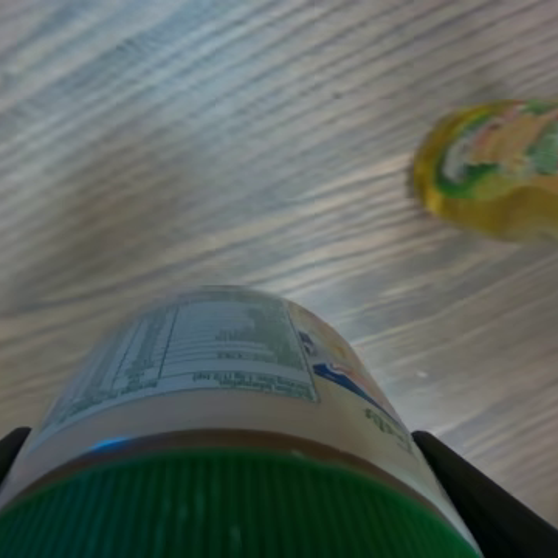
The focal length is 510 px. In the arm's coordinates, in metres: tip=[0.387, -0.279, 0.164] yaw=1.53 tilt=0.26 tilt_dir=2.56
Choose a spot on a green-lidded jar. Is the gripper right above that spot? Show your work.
Green-lidded jar: pixel (220, 447)
Spot straight below the gripper: (169, 271)
Gap right in the picture ≈ -0.003 m
Gap up in the picture ≈ 0.022 m, after correcting for the viewing angle (in raw pixels, the point is below the landing spot)
Picture right, in the arm's axes = (cos(yaw), sin(yaw)) = (cos(1.53), sin(1.53)) = (0.041, 0.999)
Picture up, in the arm's axes = (-sin(yaw), cos(yaw)) = (-0.999, 0.041)
Move = gap right * picture right + gap up * picture up = -0.003 * (0.041, 0.999) + 0.022 * (-0.999, 0.041) = (-0.022, -0.002) m
Goal = tip + move = (0.387, -0.279) + (-0.022, -0.002) = (0.365, -0.281) m
Length of the move = sqrt((-0.022)^2 + (-0.002)^2) = 0.022 m
Lined up (within 0.02 m)? 0.022 >= 0.02, so no
